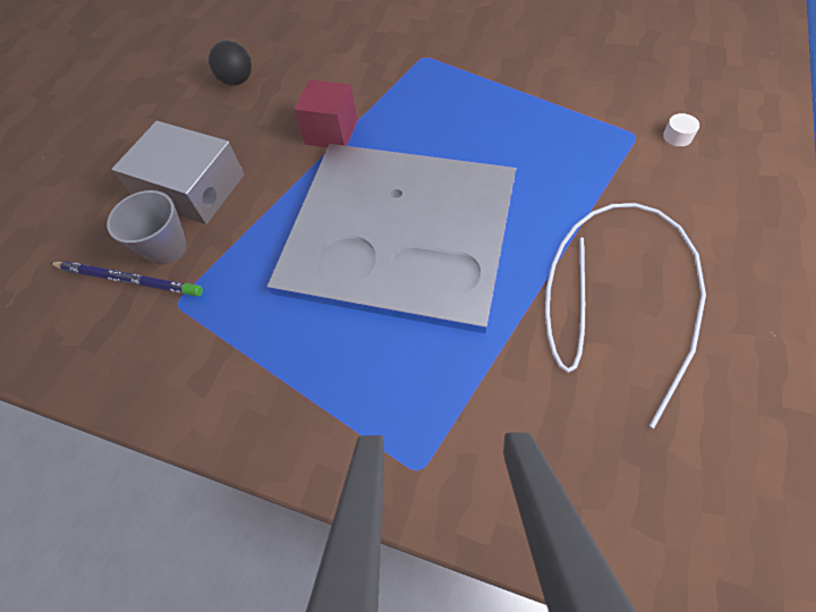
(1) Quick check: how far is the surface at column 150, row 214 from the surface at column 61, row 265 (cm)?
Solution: roughly 9 cm
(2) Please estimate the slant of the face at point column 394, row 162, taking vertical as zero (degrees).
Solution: roughly 90 degrees
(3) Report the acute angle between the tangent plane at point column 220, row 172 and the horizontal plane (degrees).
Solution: roughly 90 degrees
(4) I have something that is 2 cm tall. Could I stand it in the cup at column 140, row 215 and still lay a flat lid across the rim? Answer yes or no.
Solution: yes
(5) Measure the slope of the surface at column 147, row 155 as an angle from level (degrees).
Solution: roughly 0 degrees
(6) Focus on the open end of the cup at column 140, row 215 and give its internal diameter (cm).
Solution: roughly 5 cm
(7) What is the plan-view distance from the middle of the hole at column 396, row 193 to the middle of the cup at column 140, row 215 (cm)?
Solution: roughly 20 cm
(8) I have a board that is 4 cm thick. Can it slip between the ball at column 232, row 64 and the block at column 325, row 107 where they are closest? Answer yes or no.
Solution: yes
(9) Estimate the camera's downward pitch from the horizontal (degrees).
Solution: roughly 60 degrees
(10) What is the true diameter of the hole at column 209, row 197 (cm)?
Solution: roughly 2 cm
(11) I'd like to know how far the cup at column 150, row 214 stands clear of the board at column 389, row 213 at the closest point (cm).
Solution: roughly 9 cm
